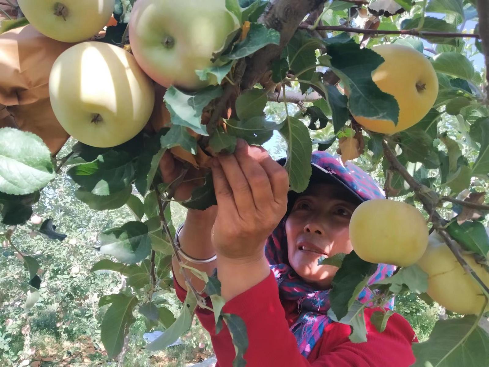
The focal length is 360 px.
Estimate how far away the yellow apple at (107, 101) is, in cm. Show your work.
Opposite edges: (101, 42), (101, 147)
Real size: about 11.8 cm
Apparent size = 147 - 42 = 105 px
Depth = focal length * real size / apparent size = 360 * 11.8 / 105 = 40.5 cm
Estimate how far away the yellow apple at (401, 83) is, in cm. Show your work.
Opposite edges: (409, 46), (384, 134)
Real size: about 12.2 cm
Apparent size = sqrt((409 - 384)^2 + (134 - 46)^2) = 91 px
Depth = focal length * real size / apparent size = 360 * 12.2 / 91 = 48.3 cm
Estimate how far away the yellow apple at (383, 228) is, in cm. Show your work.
Opposite edges: (348, 232), (428, 232)
Real size: about 11.3 cm
Apparent size = 428 - 348 = 80 px
Depth = focal length * real size / apparent size = 360 * 11.3 / 80 = 50.9 cm
